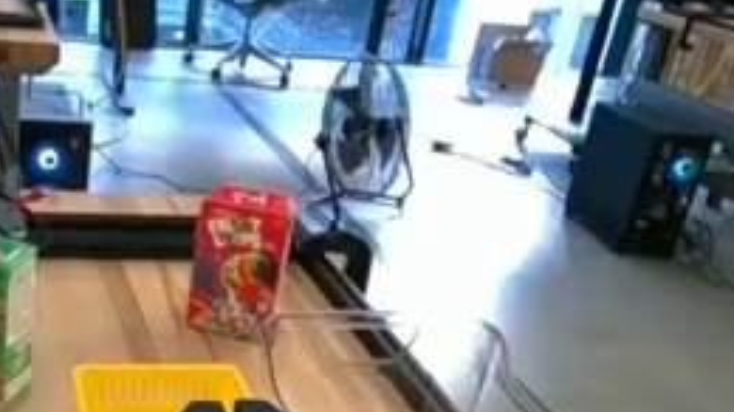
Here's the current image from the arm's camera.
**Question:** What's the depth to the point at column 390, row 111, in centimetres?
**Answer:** 347.7

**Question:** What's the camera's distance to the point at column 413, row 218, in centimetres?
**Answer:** 354.4

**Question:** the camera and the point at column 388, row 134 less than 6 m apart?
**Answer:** Yes.

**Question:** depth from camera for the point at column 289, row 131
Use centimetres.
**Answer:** 396.2

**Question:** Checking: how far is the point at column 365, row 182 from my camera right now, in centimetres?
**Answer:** 350.0

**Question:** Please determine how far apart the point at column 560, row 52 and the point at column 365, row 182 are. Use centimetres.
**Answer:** 198.7

